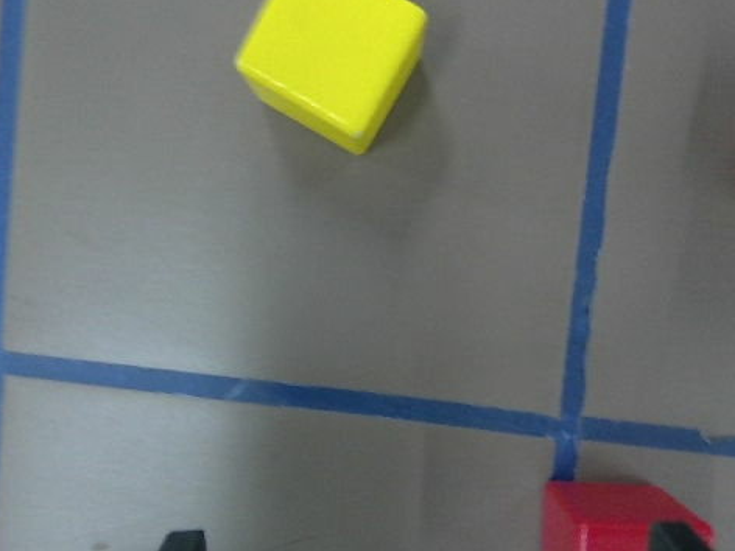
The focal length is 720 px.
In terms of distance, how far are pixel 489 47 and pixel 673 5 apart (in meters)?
0.08

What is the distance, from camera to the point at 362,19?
0.26 metres

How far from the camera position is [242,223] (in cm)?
30.9

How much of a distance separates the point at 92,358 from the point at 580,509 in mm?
212

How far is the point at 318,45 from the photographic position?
0.841ft

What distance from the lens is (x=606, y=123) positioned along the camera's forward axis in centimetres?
30.5

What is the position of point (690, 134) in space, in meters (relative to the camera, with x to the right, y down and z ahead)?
(0.137, -0.060, 0.305)

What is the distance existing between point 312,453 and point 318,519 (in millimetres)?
29

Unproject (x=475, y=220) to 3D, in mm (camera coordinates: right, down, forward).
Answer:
(46, -24, 307)

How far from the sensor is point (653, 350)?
309 mm

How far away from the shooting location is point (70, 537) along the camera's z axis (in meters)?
0.32

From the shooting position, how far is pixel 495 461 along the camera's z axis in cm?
31.1

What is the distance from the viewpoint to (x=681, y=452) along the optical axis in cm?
31.0

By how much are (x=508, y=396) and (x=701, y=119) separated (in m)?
0.14

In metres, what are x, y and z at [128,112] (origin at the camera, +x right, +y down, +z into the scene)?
(-0.102, -0.069, 0.307)

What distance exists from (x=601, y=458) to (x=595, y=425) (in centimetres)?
1.5

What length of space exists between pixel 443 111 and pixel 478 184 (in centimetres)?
3.4

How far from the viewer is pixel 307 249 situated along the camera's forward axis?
30.9 cm
